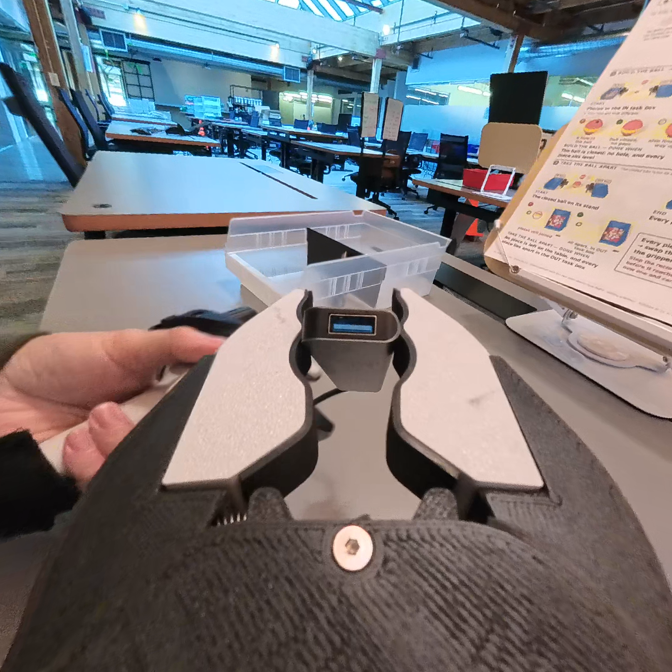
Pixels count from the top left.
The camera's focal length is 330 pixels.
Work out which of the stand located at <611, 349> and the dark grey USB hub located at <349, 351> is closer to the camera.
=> the dark grey USB hub
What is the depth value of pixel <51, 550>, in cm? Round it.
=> 20 cm
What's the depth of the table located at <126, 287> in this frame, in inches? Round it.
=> 20 in
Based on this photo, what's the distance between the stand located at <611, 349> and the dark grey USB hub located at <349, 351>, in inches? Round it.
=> 20 in
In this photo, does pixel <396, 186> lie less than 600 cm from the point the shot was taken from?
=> yes
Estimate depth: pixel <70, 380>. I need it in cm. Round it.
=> 19 cm
